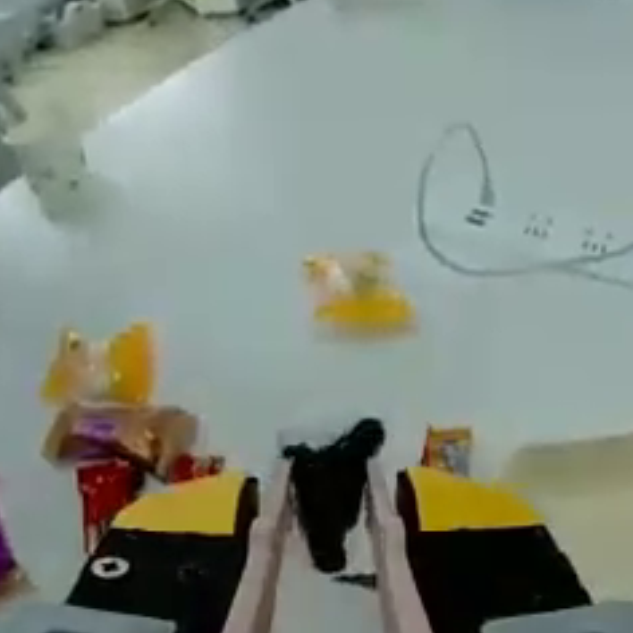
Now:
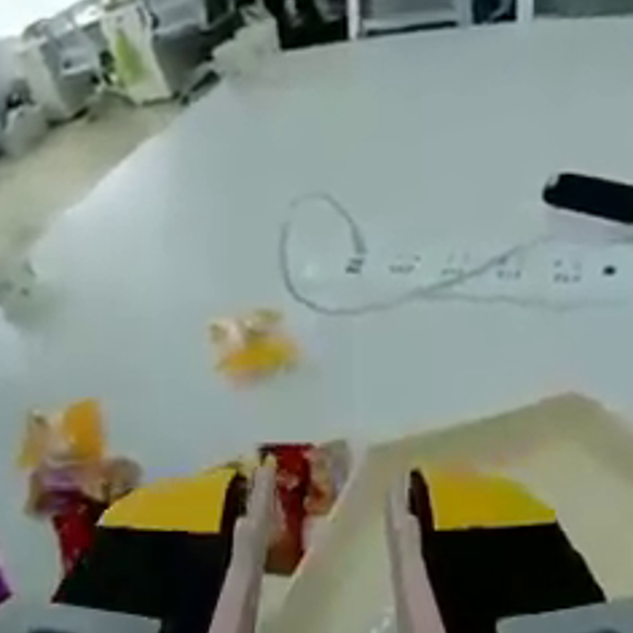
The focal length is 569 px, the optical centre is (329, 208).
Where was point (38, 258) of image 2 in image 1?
[92, 148]
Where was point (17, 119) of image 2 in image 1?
[74, 12]
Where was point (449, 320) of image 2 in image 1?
[590, 302]
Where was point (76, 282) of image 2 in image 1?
[135, 183]
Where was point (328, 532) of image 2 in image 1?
hidden
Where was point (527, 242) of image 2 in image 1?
out of view
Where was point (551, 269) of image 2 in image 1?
out of view
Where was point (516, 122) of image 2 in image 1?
out of view
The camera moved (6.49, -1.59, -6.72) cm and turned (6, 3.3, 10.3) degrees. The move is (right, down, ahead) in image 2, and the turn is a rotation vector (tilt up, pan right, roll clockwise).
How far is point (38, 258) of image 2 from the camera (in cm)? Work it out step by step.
Same point in image 1: (92, 148)
Lens distortion: too large to triangulate
Depth by eye ≈ 66.2 cm
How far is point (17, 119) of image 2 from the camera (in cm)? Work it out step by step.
Same point in image 1: (74, 12)
Lens distortion: too large to triangulate
Depth by eye ≈ 417.5 cm
